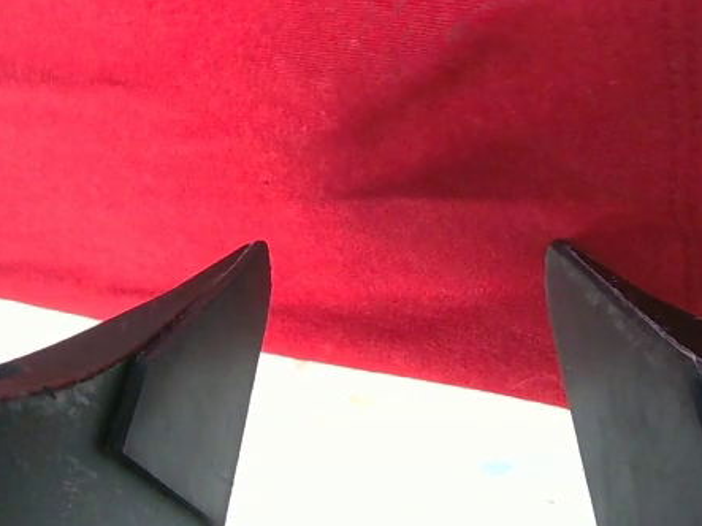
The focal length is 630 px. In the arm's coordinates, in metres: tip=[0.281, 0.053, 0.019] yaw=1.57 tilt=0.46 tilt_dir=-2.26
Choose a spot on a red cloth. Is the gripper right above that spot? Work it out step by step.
Red cloth: at (409, 40)
Going straight down, the gripper lands at: (427, 227)
Gap right in the picture ~ -0.004 m
Gap up in the picture ~ 0.050 m
Picture right, in the arm's axes = (cos(yaw), sin(yaw)) = (cos(1.57), sin(1.57)) = (0.001, 1.000)
Picture up, in the arm's axes = (-sin(yaw), cos(yaw)) = (-1.000, 0.001)
Move = gap right * picture right + gap up * picture up = -0.004 * (0.001, 1.000) + 0.050 * (-1.000, 0.001) = (-0.050, -0.004) m
Target = tip + move = (0.281, 0.053) + (-0.050, -0.004) = (0.231, 0.049) m
Distance to move = sqrt((-0.050)**2 + (-0.004)**2) = 0.050 m
Lined up (within 0.02 m)? 0.050 >= 0.02, so no
